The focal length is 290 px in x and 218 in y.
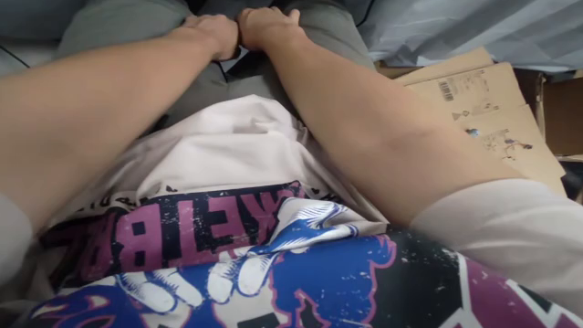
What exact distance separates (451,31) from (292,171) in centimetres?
56.9

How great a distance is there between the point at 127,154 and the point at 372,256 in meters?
0.206

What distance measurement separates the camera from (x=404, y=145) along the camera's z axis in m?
0.186

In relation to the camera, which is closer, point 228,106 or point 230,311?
point 230,311

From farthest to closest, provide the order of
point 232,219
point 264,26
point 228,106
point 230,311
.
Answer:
point 264,26 > point 228,106 > point 232,219 > point 230,311

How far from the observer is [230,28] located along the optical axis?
380 millimetres

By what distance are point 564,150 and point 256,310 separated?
3.744 feet

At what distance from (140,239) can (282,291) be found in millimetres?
93

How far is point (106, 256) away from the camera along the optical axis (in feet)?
0.549

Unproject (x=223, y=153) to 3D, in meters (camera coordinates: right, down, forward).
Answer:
(-0.049, -0.010, 0.207)

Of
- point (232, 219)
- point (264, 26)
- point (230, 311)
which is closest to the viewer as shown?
point (230, 311)

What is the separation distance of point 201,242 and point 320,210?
0.264 feet

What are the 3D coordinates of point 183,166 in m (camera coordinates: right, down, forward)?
(-0.076, 0.002, 0.202)

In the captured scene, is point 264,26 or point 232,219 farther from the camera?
point 264,26

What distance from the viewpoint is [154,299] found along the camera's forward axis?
143 millimetres

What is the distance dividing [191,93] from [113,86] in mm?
103

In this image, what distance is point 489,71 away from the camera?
697 millimetres

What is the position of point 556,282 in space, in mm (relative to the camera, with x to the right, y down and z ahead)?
(99, 58, 114)

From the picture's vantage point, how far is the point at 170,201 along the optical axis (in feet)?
0.588

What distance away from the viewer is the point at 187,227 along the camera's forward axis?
0.604ft

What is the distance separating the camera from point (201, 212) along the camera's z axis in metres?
0.190

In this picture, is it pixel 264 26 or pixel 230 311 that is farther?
pixel 264 26

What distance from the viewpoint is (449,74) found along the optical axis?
672 mm
